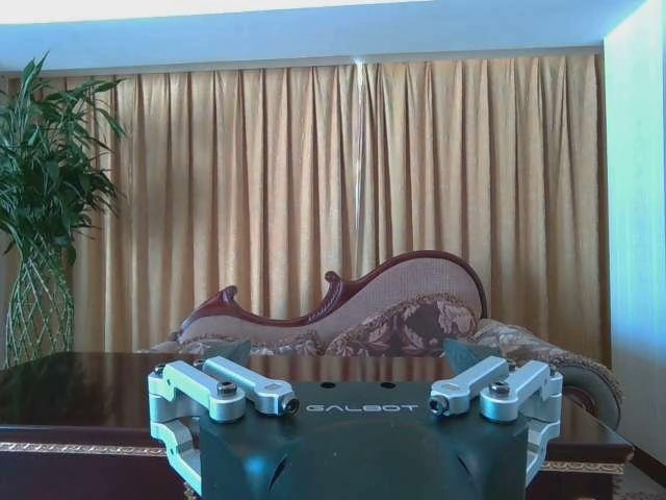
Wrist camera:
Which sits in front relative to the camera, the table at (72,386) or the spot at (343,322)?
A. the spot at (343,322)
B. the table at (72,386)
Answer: B
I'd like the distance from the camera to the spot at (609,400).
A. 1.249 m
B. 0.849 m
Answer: A
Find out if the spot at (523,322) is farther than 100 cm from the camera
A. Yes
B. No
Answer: A
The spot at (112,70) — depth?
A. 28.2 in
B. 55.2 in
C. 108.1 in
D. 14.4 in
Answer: C
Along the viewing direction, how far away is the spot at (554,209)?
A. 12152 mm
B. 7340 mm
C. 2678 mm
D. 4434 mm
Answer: C
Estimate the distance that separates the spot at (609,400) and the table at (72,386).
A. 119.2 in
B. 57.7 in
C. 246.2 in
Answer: B
